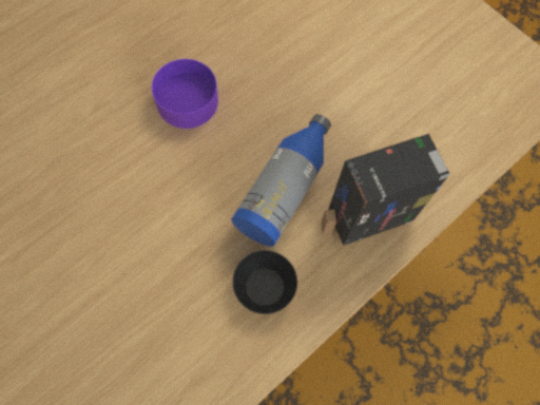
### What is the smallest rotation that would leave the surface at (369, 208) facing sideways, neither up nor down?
0°

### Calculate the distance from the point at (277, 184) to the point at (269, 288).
0.142 meters

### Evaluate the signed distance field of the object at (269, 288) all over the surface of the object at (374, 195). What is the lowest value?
0.082 meters

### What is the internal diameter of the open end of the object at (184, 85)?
0.093 meters

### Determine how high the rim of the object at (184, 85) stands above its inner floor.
0.035 meters

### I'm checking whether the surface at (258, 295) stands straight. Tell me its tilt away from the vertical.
90°

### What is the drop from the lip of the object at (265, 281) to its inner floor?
0.029 meters

